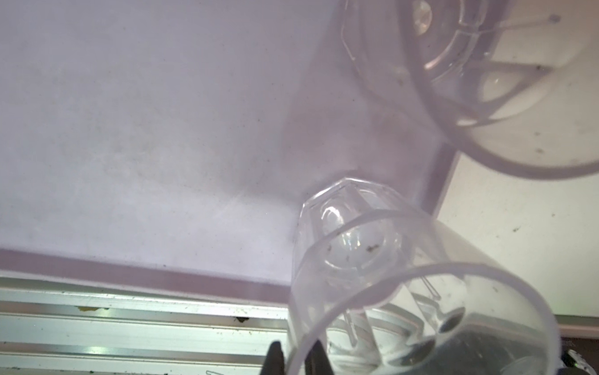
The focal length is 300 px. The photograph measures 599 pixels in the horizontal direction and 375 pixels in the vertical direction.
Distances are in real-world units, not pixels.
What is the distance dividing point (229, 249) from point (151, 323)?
7.3 cm

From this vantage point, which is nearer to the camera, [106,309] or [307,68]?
[307,68]

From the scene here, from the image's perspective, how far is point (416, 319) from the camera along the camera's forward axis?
0.148 m

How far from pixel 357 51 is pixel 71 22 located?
0.129 meters

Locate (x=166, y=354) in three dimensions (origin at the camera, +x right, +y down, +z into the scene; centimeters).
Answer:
(-8.9, 10.4, 19.8)

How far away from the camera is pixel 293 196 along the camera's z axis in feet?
0.541

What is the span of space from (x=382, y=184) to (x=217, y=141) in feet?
0.300

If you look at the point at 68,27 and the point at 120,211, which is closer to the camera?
the point at 68,27

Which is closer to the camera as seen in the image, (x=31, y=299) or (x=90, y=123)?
(x=90, y=123)

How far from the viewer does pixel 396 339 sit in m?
0.146

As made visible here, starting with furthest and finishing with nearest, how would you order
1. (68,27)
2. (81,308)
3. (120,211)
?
(81,308)
(120,211)
(68,27)

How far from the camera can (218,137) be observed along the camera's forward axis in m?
0.151

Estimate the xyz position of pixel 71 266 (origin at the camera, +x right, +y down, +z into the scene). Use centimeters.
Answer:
(-12.7, 4.1, 16.4)

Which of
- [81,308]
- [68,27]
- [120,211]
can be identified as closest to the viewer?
[68,27]

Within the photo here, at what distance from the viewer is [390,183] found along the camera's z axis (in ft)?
0.547

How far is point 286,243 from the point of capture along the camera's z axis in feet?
0.570

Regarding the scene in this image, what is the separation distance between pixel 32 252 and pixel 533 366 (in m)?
0.286

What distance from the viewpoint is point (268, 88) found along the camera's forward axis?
14.5 centimetres

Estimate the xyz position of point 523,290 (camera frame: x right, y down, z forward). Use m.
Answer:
(0.143, 0.061, 0.194)

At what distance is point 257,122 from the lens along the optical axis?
15.0 cm

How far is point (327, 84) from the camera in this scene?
14.7 centimetres

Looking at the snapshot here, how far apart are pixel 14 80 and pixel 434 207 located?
218mm
